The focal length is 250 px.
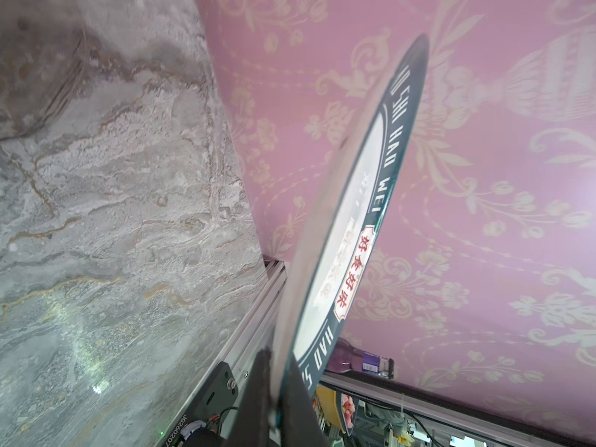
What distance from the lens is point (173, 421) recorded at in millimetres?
289

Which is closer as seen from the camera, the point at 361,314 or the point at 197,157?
the point at 197,157

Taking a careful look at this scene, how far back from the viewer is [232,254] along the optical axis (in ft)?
1.252

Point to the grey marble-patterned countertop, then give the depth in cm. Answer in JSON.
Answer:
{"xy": [76, 231], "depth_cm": 19.5}

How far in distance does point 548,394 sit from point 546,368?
54 millimetres

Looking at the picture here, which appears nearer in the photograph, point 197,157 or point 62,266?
point 62,266

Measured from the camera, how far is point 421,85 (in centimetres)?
12.9

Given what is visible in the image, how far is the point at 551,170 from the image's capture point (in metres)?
0.316

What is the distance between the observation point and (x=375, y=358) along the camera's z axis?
43.0 centimetres

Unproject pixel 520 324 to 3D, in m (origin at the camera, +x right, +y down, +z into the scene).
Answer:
(0.333, 0.142, 0.411)

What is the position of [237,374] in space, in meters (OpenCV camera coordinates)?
(-0.098, 0.224, 0.394)

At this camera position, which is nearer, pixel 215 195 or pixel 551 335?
pixel 215 195

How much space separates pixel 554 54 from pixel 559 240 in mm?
205

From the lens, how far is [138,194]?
0.796ft

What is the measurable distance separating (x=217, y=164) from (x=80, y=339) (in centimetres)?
23.7

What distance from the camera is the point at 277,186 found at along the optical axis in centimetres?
45.9

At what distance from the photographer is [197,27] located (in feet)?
1.015

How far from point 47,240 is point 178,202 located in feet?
0.411
